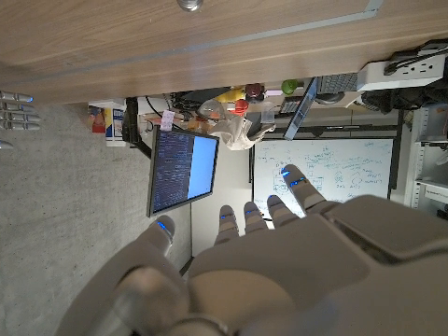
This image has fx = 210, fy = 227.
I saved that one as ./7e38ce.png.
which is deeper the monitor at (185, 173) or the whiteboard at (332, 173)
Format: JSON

{"estimate": "whiteboard"}

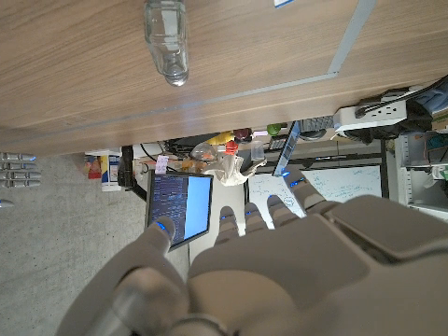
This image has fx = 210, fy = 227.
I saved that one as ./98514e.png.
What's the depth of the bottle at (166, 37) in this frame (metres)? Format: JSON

{"estimate_m": 0.20}

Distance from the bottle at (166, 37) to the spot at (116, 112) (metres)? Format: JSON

{"estimate_m": 0.33}

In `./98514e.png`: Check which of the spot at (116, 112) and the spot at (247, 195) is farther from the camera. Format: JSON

{"estimate": "spot at (247, 195)"}

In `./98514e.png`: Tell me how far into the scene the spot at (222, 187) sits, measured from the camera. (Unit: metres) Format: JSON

{"estimate_m": 2.52}

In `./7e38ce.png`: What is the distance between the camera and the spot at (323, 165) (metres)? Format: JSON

{"estimate_m": 2.02}

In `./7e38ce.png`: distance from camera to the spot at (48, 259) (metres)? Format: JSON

{"estimate_m": 1.00}

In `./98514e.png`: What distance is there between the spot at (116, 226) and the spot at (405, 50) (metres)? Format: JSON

{"estimate_m": 1.67}

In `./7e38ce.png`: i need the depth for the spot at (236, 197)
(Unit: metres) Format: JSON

{"estimate_m": 2.54}

